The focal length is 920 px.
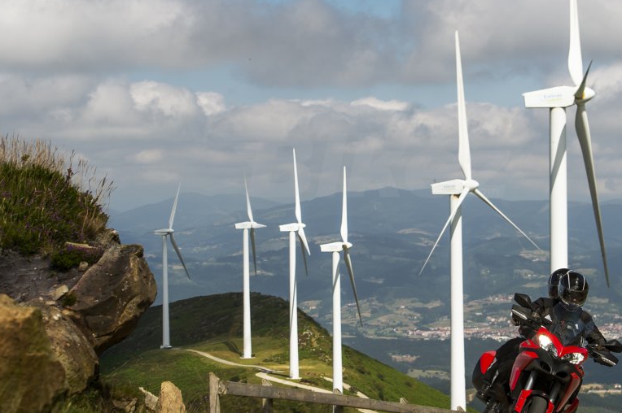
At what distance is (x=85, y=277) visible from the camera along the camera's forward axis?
726 inches

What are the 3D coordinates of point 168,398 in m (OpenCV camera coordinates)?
(-2.80, 3.78, 18.08)

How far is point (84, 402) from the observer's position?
14.3 meters

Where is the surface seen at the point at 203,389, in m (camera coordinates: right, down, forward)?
(-6.40, 10.96, 55.09)

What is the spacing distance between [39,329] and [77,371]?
3581 millimetres

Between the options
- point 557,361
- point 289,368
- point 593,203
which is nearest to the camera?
point 557,361

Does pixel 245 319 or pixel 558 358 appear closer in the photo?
pixel 558 358

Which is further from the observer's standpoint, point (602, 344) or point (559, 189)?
point (559, 189)

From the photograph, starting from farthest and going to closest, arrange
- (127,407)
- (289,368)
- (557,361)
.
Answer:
(289,368), (127,407), (557,361)

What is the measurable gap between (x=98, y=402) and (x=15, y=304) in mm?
4263

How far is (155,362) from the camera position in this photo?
6474cm

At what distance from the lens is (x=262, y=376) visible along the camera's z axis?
201 ft

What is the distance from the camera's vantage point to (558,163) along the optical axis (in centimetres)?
2762

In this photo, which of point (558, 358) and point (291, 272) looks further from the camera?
point (291, 272)

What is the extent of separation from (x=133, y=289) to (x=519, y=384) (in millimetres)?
9115

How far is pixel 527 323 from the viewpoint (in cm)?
1341

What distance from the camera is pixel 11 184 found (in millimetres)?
20391

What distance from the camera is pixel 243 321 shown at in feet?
257

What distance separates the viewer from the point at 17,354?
11.0m

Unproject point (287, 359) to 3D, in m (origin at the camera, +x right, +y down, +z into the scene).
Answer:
(-1.90, 12.67, 75.63)

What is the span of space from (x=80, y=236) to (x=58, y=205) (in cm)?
110

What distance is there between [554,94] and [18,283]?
17261 millimetres

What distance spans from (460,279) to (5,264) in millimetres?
21593
